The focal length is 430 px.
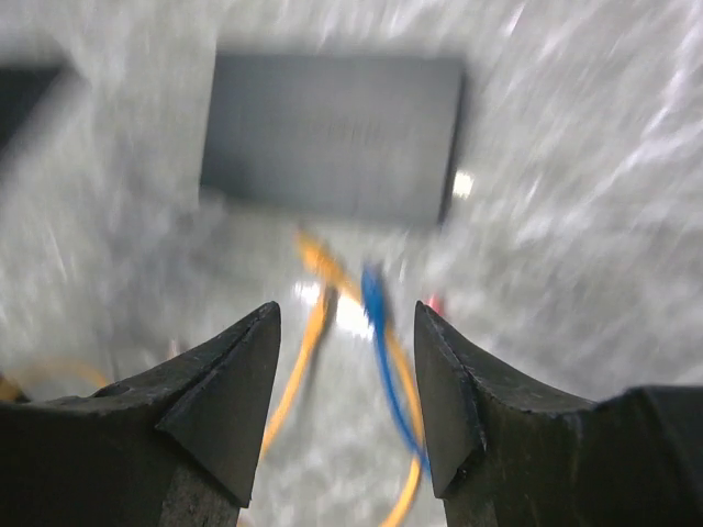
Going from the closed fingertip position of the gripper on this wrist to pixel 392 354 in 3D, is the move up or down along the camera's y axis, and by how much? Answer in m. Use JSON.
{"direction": "down", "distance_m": 0.040}

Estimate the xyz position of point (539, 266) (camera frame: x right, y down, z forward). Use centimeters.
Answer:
(10.3, 0.3, 24.5)

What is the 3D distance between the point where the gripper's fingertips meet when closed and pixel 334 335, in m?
0.14

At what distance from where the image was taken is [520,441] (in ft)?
0.16

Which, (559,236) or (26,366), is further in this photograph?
(26,366)

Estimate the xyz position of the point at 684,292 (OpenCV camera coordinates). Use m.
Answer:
(0.171, 0.016, 0.224)

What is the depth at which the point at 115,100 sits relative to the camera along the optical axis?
334 mm

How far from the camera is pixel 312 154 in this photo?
0.26m

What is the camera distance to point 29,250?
367 mm

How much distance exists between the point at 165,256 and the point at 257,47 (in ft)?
0.54

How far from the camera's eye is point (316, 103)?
259 millimetres

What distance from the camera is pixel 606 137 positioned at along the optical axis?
0.23 metres

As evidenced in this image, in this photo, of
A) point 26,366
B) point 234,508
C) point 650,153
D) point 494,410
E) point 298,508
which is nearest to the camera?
point 494,410

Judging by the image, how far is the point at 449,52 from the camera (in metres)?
0.26

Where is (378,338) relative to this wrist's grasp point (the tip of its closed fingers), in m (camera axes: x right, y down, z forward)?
(0.017, 0.028, 0.112)

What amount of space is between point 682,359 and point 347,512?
0.723 feet

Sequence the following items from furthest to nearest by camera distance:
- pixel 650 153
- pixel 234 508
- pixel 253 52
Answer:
pixel 253 52 > pixel 650 153 > pixel 234 508

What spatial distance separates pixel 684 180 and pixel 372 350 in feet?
0.65

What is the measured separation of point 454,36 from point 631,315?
18.8 cm

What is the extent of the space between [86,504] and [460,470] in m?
0.06

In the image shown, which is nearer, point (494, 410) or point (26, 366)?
point (494, 410)

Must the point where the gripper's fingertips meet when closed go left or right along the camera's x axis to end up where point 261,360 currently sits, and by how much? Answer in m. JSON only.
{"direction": "left", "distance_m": 0.022}

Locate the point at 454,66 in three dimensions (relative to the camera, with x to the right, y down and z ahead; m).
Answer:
(0.052, -0.106, 0.234)

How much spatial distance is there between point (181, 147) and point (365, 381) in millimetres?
213

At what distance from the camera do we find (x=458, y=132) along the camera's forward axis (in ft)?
0.84

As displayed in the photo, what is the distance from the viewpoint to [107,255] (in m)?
0.34

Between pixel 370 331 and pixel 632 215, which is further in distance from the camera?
pixel 370 331
